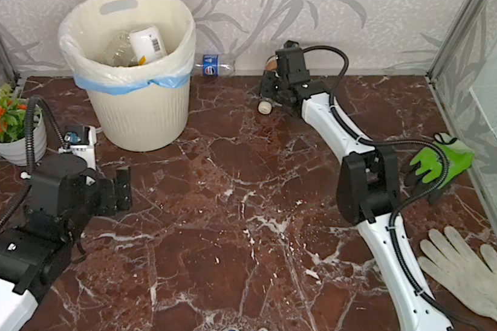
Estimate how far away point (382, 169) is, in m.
0.787
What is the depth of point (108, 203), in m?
0.681
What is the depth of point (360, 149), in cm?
77.1
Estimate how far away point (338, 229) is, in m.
0.948
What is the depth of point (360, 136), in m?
0.782
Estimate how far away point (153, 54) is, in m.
0.951
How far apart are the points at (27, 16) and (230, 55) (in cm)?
54.2
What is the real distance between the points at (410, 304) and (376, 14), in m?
0.726
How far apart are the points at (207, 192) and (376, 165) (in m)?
0.380
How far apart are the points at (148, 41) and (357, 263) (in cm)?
62.4
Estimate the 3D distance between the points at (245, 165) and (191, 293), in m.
0.322
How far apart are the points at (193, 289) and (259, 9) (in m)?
0.686
